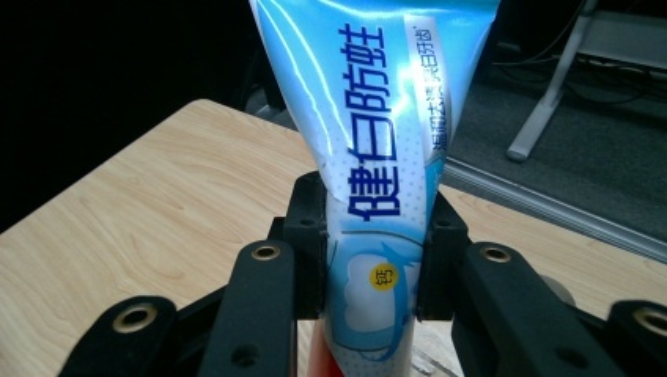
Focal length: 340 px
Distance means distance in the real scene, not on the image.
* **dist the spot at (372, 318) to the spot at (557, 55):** 182 cm
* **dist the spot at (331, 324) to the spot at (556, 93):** 159 cm
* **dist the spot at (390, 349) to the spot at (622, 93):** 184 cm
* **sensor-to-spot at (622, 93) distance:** 142 cm
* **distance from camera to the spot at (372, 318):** 8 cm
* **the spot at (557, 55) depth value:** 149 cm
